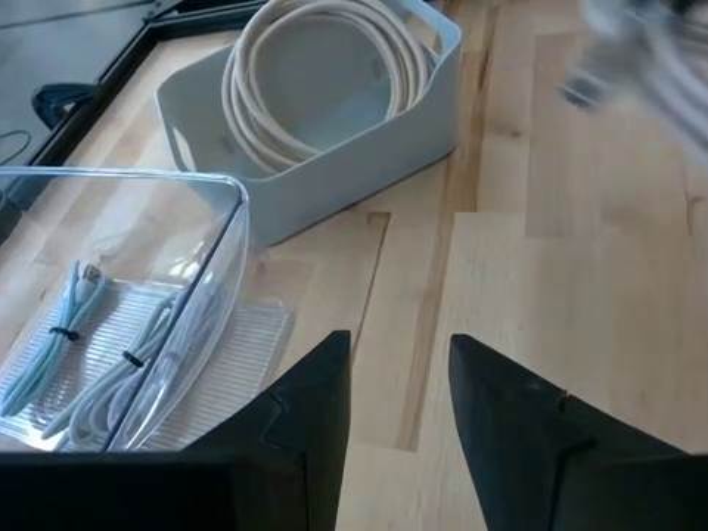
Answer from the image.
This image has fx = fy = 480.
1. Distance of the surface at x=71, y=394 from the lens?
Roughly 0.315m
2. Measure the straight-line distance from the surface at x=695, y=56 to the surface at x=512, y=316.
Roughly 0.250m
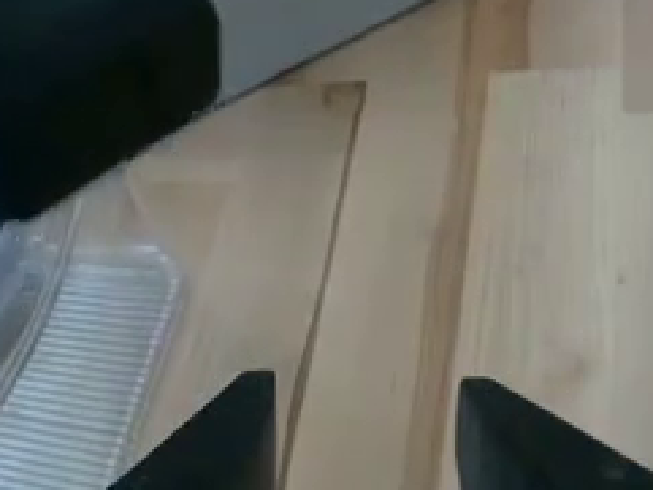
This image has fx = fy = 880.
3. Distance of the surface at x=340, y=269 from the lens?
Roughly 0.286m
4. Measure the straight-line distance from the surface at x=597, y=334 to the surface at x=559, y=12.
Roughly 0.127m
